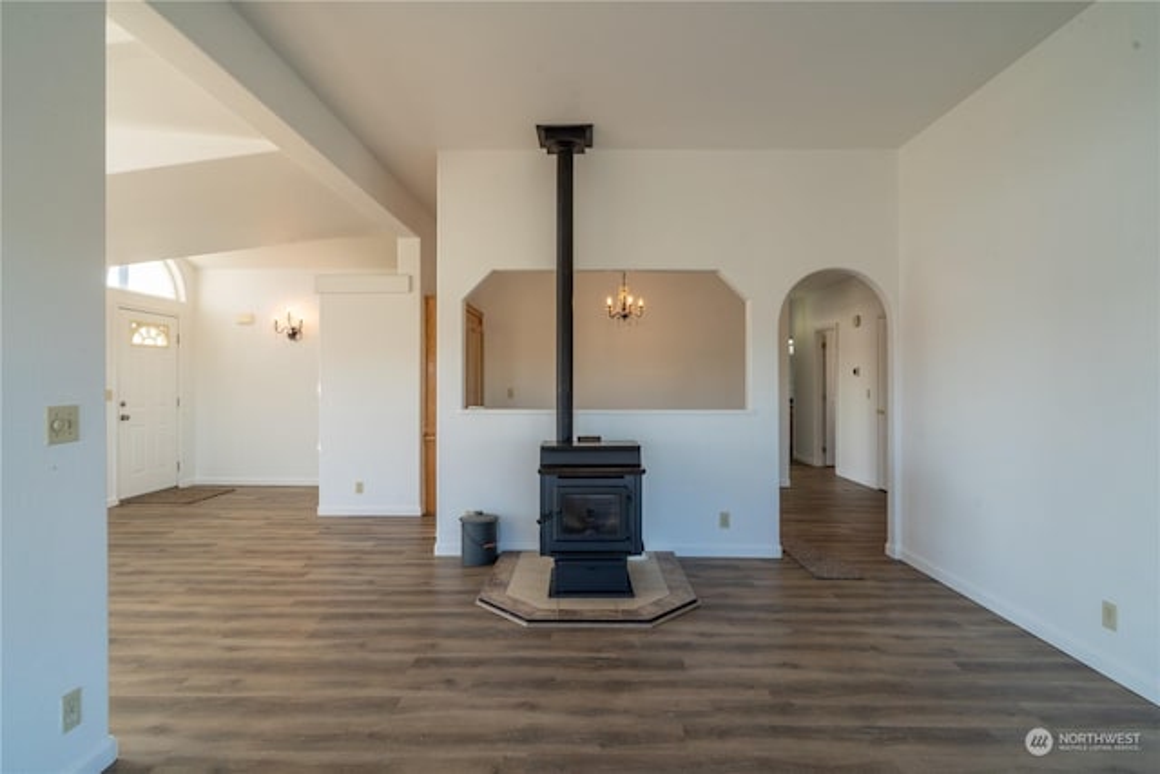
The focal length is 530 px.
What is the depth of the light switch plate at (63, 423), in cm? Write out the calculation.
Edges: (62, 405), (62, 444)
True size ≈ 12.1 cm
Apparent size = 444 - 405 = 39 px
Distance = focal length * true size / apparent size = 530 * 12.1 / 39 = 164.4 cm
